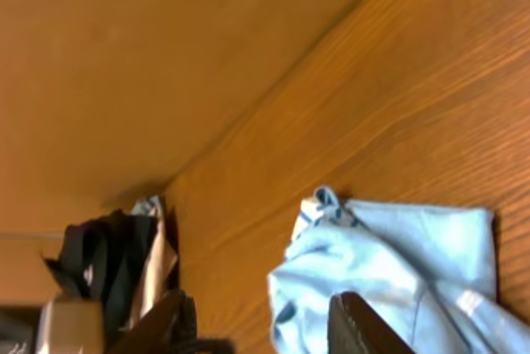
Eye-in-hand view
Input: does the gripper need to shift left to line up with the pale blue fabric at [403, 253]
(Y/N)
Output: N
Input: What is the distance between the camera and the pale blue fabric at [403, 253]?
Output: 427 mm
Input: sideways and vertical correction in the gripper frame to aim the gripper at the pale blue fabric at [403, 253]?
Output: 121 mm to the right, then 199 mm down
